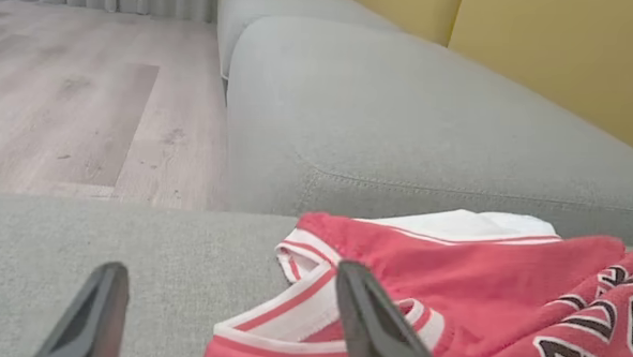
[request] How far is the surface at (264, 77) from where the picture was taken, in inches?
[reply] 36.8
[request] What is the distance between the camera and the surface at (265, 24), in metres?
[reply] 1.386
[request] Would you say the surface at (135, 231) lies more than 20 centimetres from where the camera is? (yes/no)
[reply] yes
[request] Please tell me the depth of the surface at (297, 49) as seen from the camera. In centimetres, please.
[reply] 106.8
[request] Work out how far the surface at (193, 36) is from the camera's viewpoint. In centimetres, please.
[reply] 285.7
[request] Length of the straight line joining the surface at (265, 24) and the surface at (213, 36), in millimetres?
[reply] 1657
